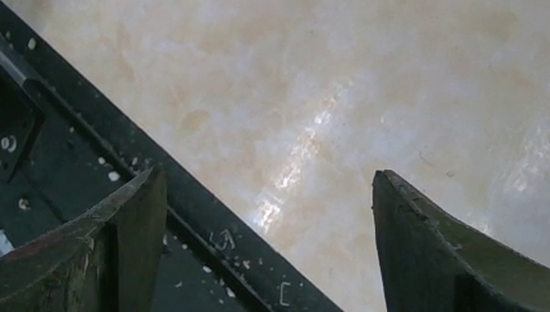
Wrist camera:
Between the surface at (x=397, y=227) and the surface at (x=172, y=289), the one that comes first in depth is the surface at (x=397, y=227).
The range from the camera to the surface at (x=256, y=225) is 13 inches.
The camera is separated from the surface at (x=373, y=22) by 12 inches.
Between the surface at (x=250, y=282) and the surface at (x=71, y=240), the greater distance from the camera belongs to the surface at (x=250, y=282).
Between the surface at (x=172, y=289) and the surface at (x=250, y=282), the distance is 2 inches.
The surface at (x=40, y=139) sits 18 inches from the camera.
